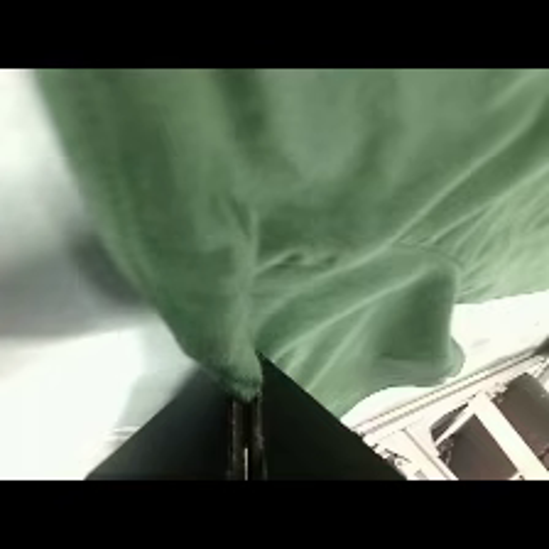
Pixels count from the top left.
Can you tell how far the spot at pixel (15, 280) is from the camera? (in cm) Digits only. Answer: 11.8
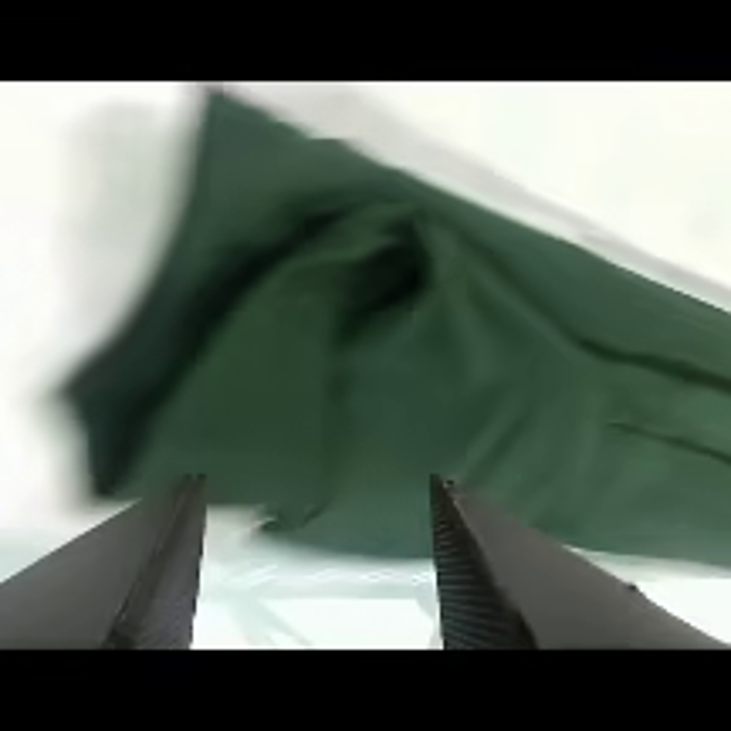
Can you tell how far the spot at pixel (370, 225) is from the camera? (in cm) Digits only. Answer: 33.4
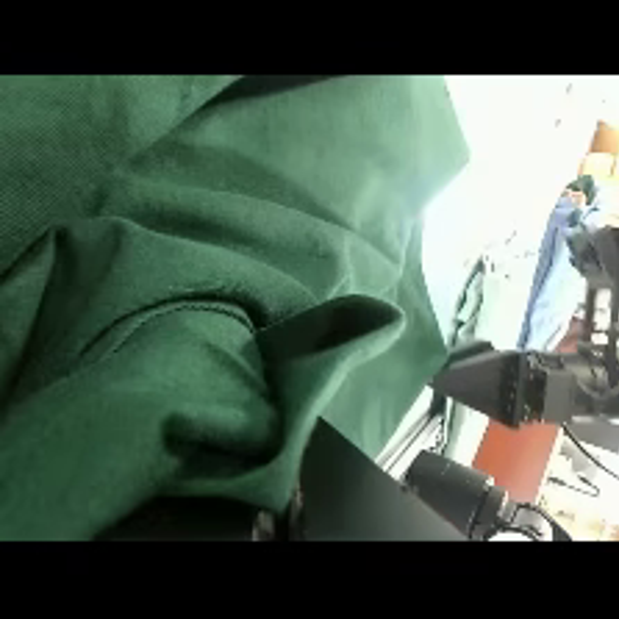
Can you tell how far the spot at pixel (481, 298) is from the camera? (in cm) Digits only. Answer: 69.0
